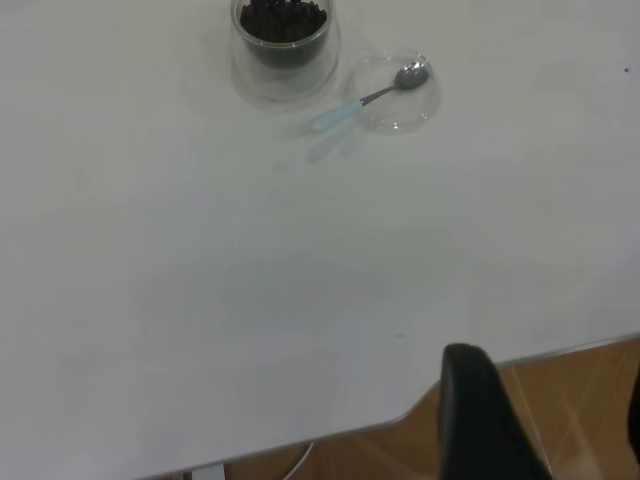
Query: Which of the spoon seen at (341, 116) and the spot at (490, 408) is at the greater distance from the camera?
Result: spoon seen at (341, 116)
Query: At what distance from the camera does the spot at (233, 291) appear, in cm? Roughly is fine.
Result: 50
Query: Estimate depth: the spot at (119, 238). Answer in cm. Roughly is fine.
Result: 52
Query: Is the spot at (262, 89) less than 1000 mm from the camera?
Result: Yes.
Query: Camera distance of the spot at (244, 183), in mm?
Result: 539
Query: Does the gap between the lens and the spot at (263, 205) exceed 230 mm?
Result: Yes.
